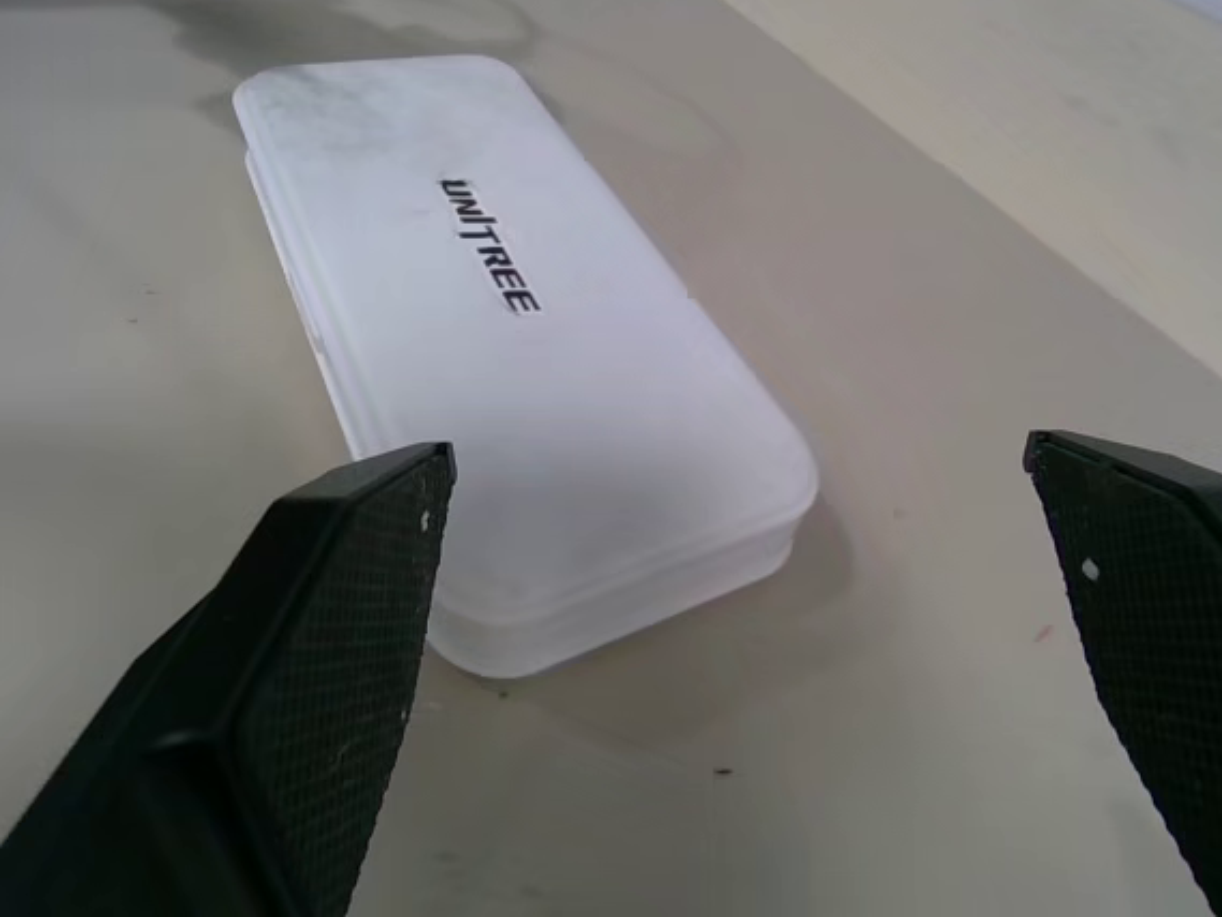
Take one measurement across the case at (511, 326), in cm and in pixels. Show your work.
Real span: about 8.5 cm
Opposite edges: (332, 401), (665, 262)
Span in pixels = sqrt((665 - 332)^2 + (401 - 262)^2) = 361 px
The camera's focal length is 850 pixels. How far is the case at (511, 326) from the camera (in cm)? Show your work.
Depth = focal length * real span / span in pixels = 850 * 8.5 / 361 = 20.0 cm
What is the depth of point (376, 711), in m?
0.075
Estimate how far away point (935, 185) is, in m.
0.327
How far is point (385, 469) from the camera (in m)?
0.087
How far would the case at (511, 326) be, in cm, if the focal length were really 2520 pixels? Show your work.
Depth = focal length * real span / span in pixels = 2520 * 8.5 / 361 = 59.3 cm
